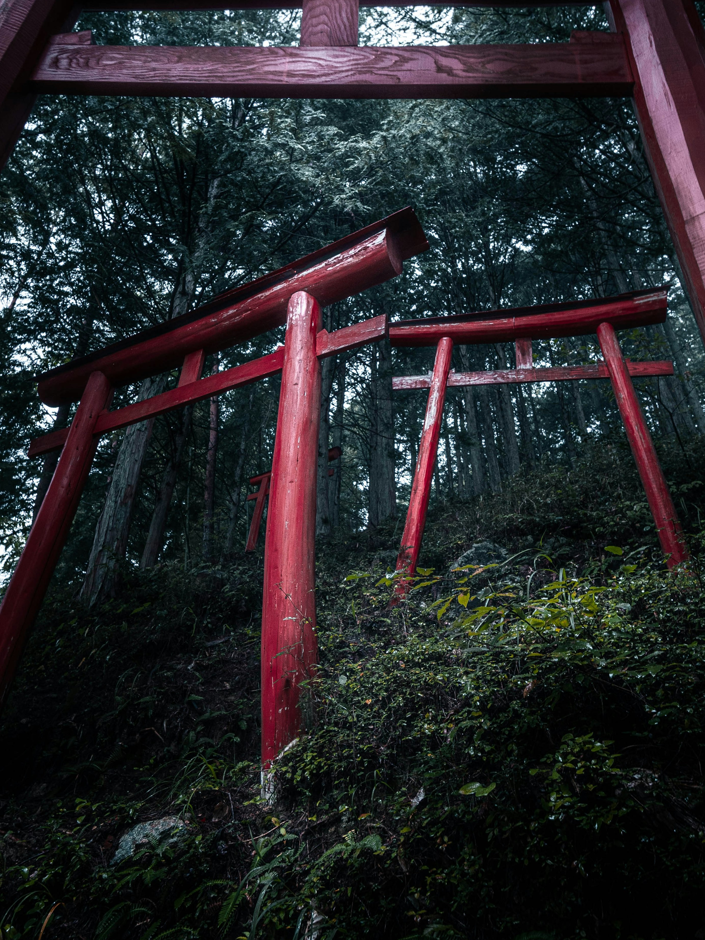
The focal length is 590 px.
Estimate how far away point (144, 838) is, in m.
2.953
